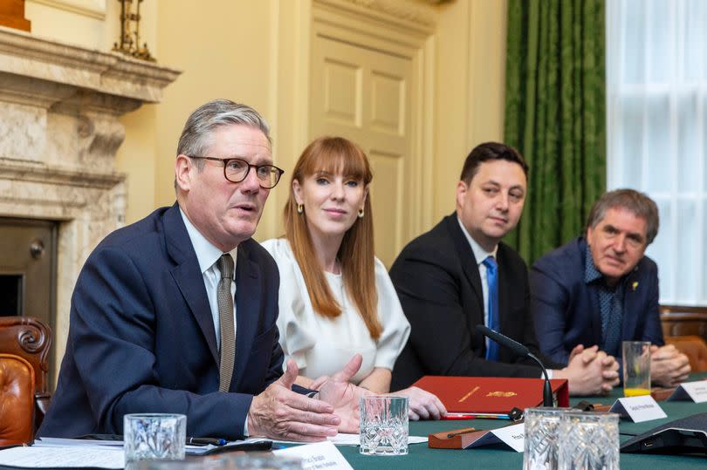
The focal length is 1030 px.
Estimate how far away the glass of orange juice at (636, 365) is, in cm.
291.2
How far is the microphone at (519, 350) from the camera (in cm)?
208.8
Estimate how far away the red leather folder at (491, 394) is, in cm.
240.2
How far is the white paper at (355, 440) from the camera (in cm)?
188.4
